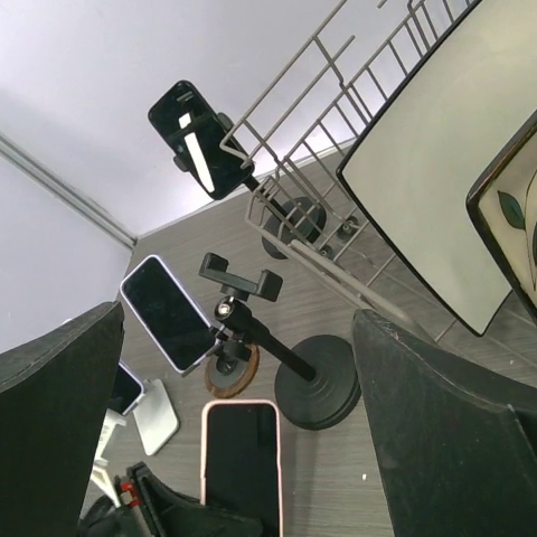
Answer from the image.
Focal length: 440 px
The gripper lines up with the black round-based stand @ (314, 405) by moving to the right.
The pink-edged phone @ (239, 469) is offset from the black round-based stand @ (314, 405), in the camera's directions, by 8.1 centimetres to the left, 4.1 centimetres down and 6.3 centimetres back.
